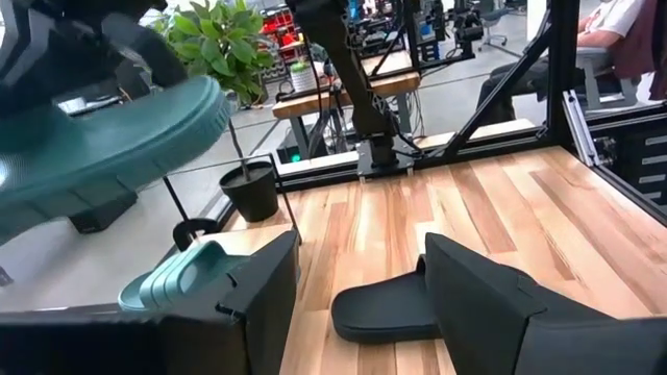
The straight-line distance between the gripper tips and the black slide at pixel <383, 310> is 0.337m.
